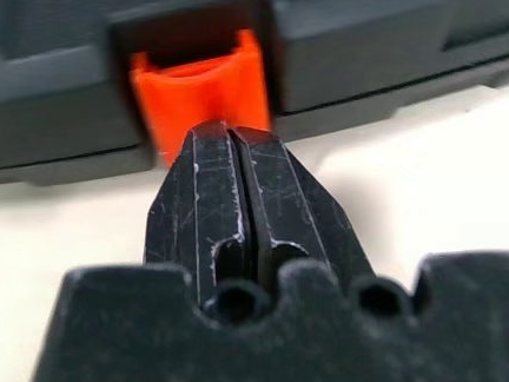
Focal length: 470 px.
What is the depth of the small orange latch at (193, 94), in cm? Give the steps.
Actual size: about 2.8 cm
Endpoints: (143, 112), (262, 72)
Apparent size = sqrt((262 - 143)^2 + (112 - 72)^2) = 126 px
Distance from the camera = focal length * actual size / apparent size = 470 * 2.8 / 126 = 10.4 cm
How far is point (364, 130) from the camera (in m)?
0.13
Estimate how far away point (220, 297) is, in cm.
6.0
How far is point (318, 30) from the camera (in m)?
0.09
